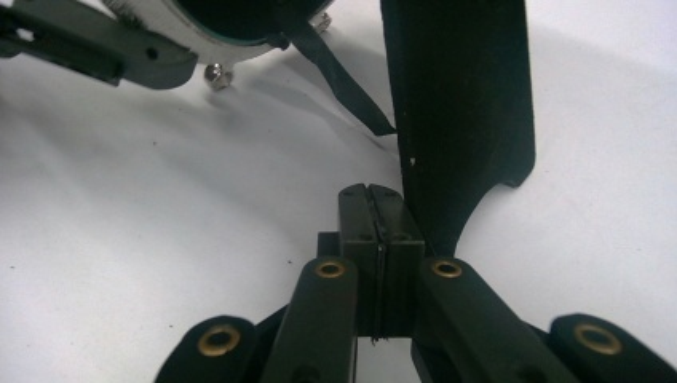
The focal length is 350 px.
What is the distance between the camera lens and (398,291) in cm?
7.2

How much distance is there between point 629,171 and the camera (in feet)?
0.445

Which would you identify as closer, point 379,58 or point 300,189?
point 300,189

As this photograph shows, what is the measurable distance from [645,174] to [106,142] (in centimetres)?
21.4

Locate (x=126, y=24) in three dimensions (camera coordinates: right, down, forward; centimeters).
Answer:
(-5.9, -4.7, 9.6)

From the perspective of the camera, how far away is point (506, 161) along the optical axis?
0.363ft

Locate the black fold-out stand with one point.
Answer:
(459,102)

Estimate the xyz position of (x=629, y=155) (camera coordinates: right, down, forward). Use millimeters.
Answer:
(119, -14, 140)

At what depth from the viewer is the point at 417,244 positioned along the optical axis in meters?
0.070

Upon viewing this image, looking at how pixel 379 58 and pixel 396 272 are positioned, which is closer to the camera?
pixel 396 272

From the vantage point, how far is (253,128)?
0.471 ft

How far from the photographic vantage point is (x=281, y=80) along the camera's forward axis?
0.521 feet

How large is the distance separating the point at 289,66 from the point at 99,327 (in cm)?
12.7

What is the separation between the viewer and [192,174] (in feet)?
0.431

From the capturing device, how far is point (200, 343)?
0.170ft

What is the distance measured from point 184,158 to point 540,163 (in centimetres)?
14.0

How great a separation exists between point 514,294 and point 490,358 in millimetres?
73
